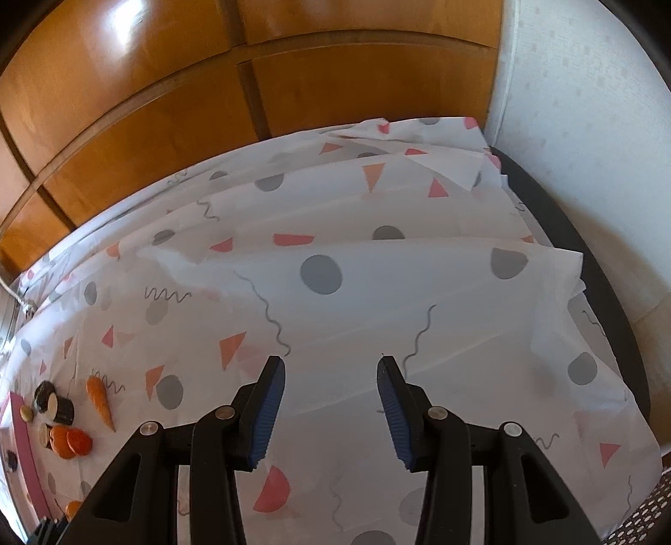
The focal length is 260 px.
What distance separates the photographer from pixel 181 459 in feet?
0.182

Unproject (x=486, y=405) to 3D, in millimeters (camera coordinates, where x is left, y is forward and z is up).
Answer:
(-109, 148, -92)

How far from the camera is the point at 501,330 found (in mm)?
172

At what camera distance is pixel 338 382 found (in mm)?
169

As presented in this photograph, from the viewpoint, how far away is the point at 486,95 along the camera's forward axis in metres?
0.320

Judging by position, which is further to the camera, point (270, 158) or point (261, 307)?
point (270, 158)

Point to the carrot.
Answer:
(101, 400)

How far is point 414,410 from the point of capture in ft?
0.246

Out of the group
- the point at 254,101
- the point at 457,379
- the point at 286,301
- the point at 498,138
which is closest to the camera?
the point at 457,379

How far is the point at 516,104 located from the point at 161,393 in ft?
1.988

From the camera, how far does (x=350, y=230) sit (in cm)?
24.4

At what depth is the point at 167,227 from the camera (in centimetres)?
24.4

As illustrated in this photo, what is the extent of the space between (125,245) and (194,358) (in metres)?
0.170

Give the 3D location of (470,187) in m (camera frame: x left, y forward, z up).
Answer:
(-0.145, 0.247, 0.094)

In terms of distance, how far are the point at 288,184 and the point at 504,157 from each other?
1.134ft

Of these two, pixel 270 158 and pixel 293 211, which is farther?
pixel 270 158

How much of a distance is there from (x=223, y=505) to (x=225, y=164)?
1.193 ft

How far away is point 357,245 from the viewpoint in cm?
18.4
